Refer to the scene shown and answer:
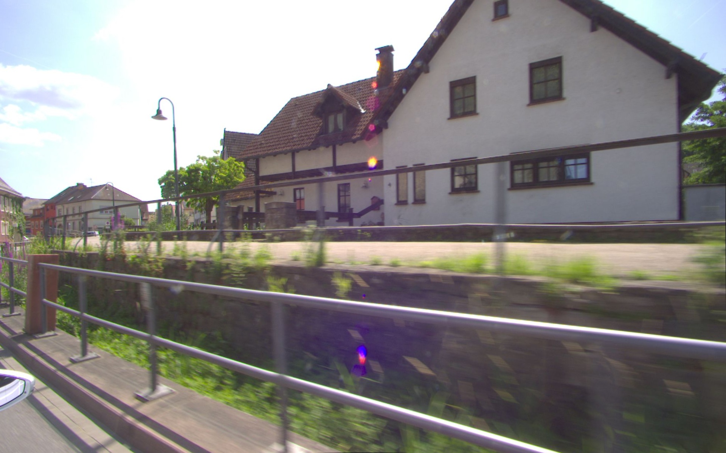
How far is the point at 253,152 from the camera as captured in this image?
60.2 ft

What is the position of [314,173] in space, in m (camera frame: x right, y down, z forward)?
(-2.22, -2.63, 16.93)

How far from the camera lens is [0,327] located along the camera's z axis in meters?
5.94

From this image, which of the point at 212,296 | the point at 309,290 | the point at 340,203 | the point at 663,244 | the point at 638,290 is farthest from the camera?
the point at 340,203

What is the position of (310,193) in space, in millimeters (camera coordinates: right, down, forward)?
(-2640, -1936, 18528)

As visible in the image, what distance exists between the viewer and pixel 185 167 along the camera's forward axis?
27.5m

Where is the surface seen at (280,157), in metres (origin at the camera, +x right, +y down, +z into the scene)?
(-4.05, -3.56, 18.03)

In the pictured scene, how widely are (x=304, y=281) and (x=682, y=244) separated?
6424mm

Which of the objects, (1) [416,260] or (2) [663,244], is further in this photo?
(2) [663,244]

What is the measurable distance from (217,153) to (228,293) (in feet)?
80.4

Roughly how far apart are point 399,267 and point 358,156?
12460 mm

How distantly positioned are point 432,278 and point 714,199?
35.4 feet

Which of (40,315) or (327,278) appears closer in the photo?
(327,278)

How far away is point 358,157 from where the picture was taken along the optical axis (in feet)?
51.6

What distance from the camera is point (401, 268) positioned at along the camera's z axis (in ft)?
12.5

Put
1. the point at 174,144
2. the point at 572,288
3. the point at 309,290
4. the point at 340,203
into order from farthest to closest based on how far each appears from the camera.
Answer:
the point at 340,203
the point at 174,144
the point at 309,290
the point at 572,288

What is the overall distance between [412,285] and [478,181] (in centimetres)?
1024

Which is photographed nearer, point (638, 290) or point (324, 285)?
point (638, 290)

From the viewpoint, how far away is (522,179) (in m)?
12.2

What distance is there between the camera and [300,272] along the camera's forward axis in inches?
161

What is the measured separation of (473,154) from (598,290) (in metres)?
10.9

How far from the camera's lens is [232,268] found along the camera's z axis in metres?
4.77

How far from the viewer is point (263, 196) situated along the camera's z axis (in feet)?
68.1
